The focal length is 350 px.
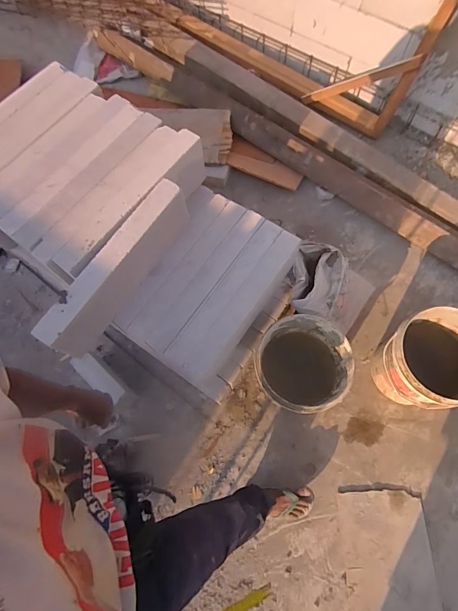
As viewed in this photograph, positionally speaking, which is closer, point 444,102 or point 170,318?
point 170,318

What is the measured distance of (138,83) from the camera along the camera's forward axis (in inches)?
77.17

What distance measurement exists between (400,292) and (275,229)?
0.71 meters

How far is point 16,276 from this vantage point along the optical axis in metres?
1.58

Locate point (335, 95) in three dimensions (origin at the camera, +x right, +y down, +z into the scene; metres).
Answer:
(0.526, -1.033, 1.730)

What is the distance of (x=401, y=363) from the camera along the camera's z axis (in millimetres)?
1115

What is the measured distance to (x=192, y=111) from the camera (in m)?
1.75

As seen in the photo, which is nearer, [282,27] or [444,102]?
[444,102]

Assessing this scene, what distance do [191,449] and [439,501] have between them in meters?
0.92

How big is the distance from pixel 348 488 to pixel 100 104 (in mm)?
1617

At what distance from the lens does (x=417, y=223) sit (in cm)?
151.5

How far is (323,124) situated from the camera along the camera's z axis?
5.655 feet

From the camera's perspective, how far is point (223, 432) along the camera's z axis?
1.37m

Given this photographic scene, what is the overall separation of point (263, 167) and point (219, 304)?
882 mm

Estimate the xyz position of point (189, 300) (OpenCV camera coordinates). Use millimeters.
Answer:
(-131, -16, 1157)

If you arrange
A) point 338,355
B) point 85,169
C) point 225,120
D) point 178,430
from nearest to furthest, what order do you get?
1. point 85,169
2. point 338,355
3. point 178,430
4. point 225,120

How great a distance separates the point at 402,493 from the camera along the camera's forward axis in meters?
1.28

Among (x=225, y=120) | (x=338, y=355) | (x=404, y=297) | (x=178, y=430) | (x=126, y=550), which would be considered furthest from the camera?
(x=225, y=120)

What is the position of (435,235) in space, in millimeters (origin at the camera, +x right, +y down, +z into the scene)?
(883, -300, 1503)

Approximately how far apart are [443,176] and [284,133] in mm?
800

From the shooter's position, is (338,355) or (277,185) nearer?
(338,355)

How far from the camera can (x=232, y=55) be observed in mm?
1824

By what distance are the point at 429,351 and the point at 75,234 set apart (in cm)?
124.4
